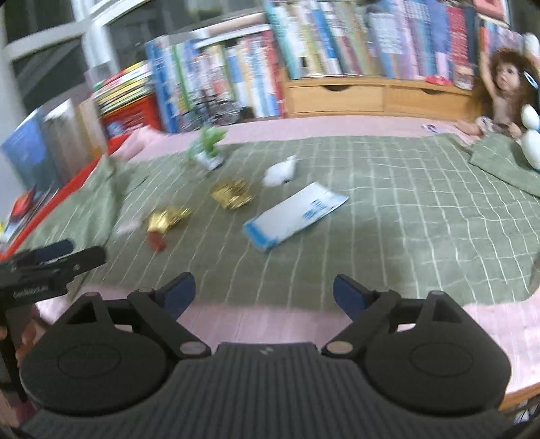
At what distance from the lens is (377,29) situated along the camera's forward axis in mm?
417

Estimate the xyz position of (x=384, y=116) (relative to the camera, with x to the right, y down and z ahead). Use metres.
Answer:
(0.276, -0.231, 0.510)

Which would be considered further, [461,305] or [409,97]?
[409,97]

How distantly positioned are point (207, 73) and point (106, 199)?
0.425 m

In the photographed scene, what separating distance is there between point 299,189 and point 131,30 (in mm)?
1046

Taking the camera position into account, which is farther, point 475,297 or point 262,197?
point 262,197

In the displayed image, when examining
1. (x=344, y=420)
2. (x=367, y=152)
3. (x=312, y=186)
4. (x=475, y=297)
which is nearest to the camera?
(x=344, y=420)

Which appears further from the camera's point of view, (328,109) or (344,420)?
(328,109)

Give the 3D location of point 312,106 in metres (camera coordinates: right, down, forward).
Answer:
(0.111, -0.264, 0.568)

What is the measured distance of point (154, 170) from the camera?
48.7 centimetres

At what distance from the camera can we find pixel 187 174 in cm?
41.8

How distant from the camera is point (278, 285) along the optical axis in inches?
8.93

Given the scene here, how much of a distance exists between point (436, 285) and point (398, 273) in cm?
4.0

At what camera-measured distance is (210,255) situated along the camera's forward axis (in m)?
0.272

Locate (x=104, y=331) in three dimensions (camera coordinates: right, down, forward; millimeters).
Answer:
(-46, 33, 55)

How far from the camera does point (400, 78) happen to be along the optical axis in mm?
475

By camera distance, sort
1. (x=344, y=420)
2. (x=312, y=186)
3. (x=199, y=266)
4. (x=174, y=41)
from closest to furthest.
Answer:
(x=344, y=420) → (x=199, y=266) → (x=312, y=186) → (x=174, y=41)

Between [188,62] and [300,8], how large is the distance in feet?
1.068

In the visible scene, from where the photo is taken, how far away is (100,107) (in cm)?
62.8

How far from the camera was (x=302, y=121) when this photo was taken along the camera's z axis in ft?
1.800

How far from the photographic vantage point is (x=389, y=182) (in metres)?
0.313

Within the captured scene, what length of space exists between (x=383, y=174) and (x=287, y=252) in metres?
0.189

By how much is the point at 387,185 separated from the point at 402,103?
336 millimetres
